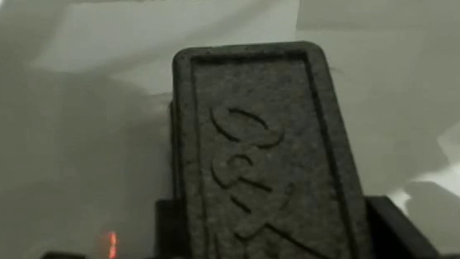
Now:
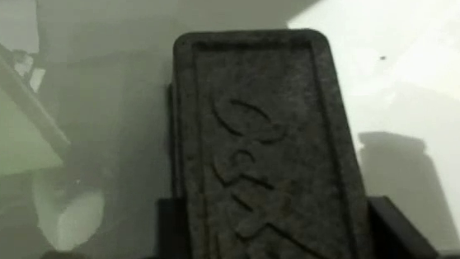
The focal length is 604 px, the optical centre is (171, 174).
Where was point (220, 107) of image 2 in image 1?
moved
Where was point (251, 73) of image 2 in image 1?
moved
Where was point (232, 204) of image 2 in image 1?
moved
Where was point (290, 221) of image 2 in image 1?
moved
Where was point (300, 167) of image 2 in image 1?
moved
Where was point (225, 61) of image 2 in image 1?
moved
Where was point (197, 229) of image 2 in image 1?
on the gripper
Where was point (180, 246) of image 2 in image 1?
on the gripper
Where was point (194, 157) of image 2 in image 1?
moved
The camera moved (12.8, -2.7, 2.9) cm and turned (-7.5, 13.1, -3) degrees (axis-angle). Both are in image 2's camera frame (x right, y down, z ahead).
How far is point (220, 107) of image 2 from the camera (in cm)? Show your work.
Match in image 1: it moved, so can't triangulate
Depth by eye ≈ 17.3 cm
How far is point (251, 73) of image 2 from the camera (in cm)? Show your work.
Match in image 1: it moved, so can't triangulate
Depth by eye ≈ 17.9 cm
